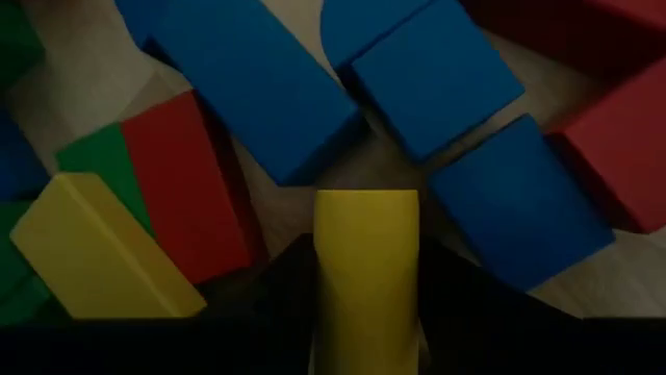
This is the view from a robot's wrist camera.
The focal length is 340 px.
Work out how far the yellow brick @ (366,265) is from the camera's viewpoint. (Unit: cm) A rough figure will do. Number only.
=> 8
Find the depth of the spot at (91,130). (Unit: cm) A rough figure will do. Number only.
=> 13
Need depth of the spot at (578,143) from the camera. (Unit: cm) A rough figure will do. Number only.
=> 7
